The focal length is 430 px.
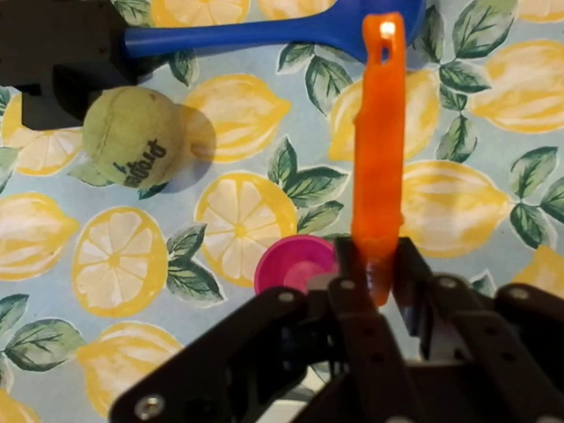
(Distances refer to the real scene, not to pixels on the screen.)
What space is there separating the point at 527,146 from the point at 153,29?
0.276 metres

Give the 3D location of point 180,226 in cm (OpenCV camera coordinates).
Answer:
(-7.3, 1.1, 31.4)

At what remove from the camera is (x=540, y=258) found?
27.7cm

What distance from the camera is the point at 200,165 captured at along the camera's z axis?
0.319 m

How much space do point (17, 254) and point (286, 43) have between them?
255mm

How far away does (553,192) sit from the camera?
282 mm

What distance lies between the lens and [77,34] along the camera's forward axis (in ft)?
0.984

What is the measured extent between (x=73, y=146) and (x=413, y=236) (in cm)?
26.3

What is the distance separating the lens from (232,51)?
32.9 cm

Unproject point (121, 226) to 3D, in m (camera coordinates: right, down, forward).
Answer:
(-0.117, 0.011, 0.321)

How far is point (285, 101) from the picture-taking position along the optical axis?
31.7 centimetres

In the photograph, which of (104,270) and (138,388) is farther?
(104,270)

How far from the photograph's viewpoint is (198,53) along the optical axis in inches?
13.12

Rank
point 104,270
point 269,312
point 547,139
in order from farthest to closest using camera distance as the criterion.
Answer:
1. point 104,270
2. point 547,139
3. point 269,312

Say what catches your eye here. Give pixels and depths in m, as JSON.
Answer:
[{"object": "yellow-green tennis ball", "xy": [130, 138], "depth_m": 0.262}, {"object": "long glossy orange handle", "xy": [379, 147], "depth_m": 0.147}]

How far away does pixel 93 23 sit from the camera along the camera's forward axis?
30.0 centimetres

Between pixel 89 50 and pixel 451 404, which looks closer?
pixel 451 404

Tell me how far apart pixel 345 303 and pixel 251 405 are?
0.036 m
